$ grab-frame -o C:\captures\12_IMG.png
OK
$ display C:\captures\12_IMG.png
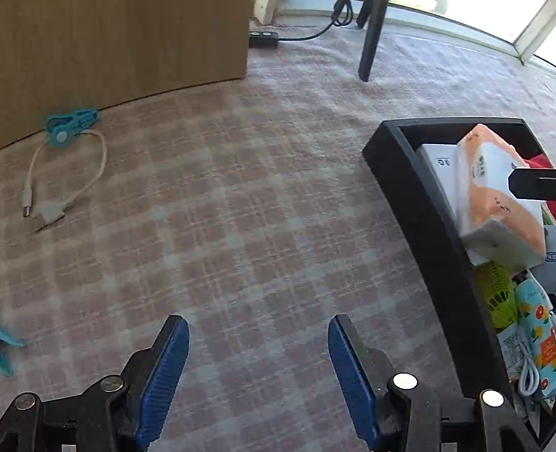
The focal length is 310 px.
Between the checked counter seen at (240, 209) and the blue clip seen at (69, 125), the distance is 191 mm.
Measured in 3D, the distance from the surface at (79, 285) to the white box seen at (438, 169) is 330 mm.
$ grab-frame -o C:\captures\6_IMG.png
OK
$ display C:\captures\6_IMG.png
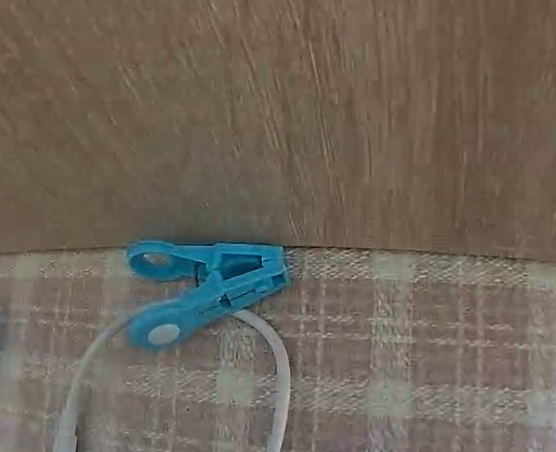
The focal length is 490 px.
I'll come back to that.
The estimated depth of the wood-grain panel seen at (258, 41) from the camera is 91 mm.
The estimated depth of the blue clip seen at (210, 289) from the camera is 145 mm.
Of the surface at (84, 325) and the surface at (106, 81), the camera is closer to the surface at (106, 81).
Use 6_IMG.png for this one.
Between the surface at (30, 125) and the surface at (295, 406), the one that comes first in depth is the surface at (30, 125).
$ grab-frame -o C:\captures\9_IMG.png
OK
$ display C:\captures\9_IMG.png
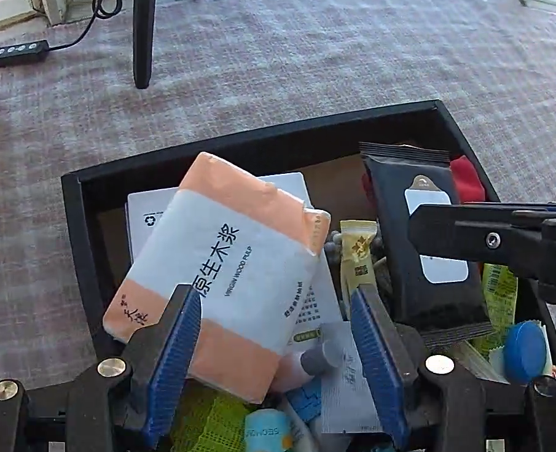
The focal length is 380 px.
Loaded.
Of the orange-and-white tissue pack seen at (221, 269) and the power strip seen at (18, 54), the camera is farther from the power strip.
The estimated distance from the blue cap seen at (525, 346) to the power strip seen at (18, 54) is 495 mm.
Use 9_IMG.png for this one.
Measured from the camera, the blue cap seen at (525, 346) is 219 mm away.
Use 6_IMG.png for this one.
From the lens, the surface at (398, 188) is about 123 mm away.
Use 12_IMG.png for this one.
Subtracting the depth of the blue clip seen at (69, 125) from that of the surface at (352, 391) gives -162 mm.
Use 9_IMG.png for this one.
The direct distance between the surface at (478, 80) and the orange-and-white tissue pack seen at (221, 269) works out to 425 mm.
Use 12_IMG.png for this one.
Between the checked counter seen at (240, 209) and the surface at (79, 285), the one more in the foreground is the surface at (79, 285).
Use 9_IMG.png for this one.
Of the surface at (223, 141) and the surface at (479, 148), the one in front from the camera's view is the surface at (223, 141).
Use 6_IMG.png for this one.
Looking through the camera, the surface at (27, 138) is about 122 mm away.
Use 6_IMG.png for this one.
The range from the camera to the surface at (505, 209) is 120 mm.
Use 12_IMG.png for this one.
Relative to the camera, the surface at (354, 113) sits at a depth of 335 mm.
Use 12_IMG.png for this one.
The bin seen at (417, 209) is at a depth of 257 mm.
